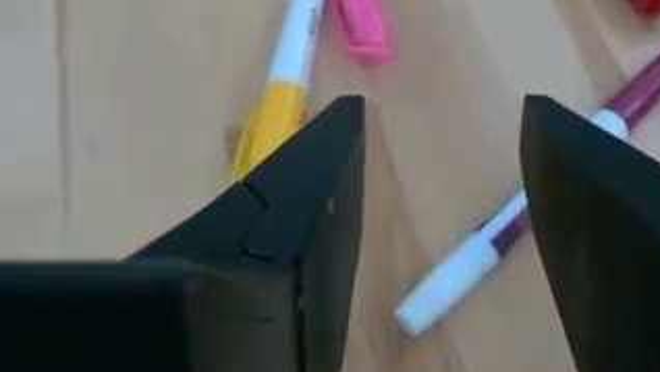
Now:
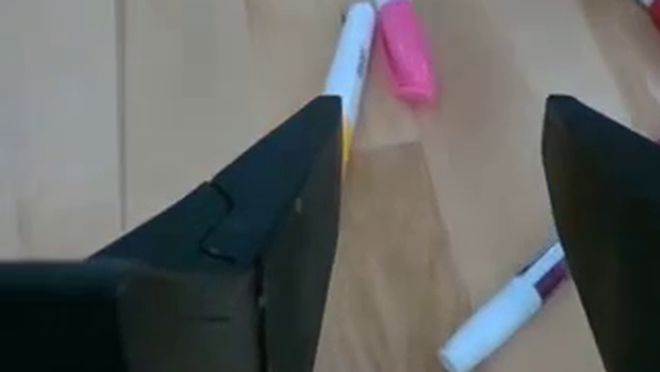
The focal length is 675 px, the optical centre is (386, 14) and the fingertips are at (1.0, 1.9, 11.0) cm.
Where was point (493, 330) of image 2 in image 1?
[449, 287]
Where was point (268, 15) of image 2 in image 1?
out of view
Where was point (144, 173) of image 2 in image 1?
[88, 145]
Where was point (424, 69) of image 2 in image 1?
[379, 28]
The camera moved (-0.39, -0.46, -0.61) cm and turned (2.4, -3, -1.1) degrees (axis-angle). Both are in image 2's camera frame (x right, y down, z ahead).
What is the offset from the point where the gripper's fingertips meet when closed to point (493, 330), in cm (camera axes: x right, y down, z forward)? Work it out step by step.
Match in image 1: (449, 287)
Lens distortion: small
With the camera's turn undone = (449, 287) rotated by (-2.4, 3, 1.1) degrees = (481, 324)
Parallax in x = 481 − 493 = -12 px
Pixels from centre = 481 − 386 = 95 px
Depth = (focal length × move right − pixels from centre × move ahead) ÷ parallax = (675 × (-0.39) − 95 × (-0.61)) ÷ (-12) = (-263.25 − (-57.95)) ÷ (-12) = -205.3 ÷ (-12) = 17.1 cm
Right of the camera = (x − centre x) × depth ÷ focal length = (493 − 386) × 17.1 ÷ 675 = 2.7 cm
Down from the camera = (y − centre y) × depth ÷ focal length = (330 − 14) × 17.1 ÷ 675 = 8.0 cm
From the fingertips = (right, down, depth) − fingertips = (2.7, 8.0, 17.1) − (1.0, 1.9, 11.0) = (1.7, 6.1, 6.1) cm
Between the fingers? no
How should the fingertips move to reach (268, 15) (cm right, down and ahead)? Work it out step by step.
Match in image 1: out of view, so can't triangulate
Estimated depth ≈ 23.6 cm
Right of the camera = (x − centre x) × depth ÷ focal length = (268 − 386) × 23.6 ÷ 675 = -4.1 cm
Down from the camera = (y − centre y) × depth ÷ focal length = (15 − 14) × 23.6 ÷ 675 = 0.0 cm
From the fingertips = (right, down, depth) − fingertips = (-4.1, 0.0, 23.6) − (1.0, 1.9, 11.0) = (-5.1, -1.9, 12.6) cm
Between the fingers? no
